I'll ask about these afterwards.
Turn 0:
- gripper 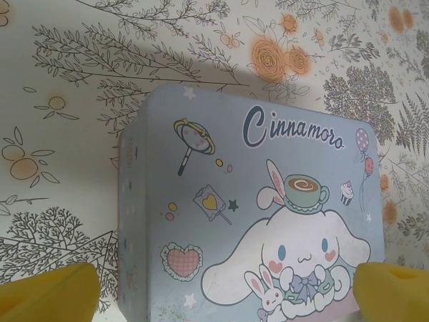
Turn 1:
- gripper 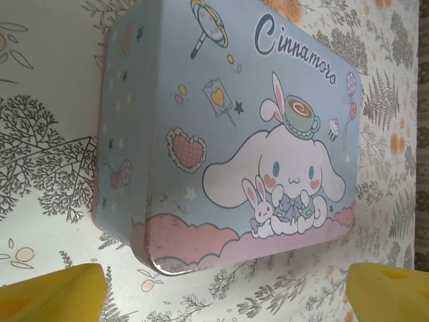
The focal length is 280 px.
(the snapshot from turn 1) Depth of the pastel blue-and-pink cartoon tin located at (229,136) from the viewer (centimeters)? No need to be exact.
The depth is 13 cm.
